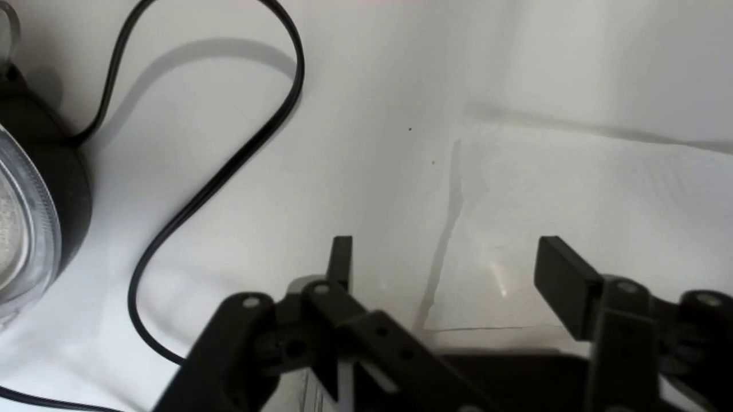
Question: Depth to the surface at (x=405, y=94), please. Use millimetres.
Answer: From the viewpoint of this photo, the surface at (x=405, y=94) is 250 millimetres away.

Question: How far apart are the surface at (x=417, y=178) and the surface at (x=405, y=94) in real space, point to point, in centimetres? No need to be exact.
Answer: The surface at (x=405, y=94) lies at a distance from the surface at (x=417, y=178) of about 5 centimetres.

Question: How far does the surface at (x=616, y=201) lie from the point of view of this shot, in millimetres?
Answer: In this image, the depth of the surface at (x=616, y=201) is roughly 283 millimetres.

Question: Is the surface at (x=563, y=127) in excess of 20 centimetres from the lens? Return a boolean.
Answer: true

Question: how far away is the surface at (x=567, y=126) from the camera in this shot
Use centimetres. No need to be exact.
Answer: The distance from the camera to the surface at (x=567, y=126) is 26 centimetres.

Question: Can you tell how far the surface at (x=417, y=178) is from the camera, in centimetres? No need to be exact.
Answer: The surface at (x=417, y=178) has a depth from the camera of 27 centimetres.

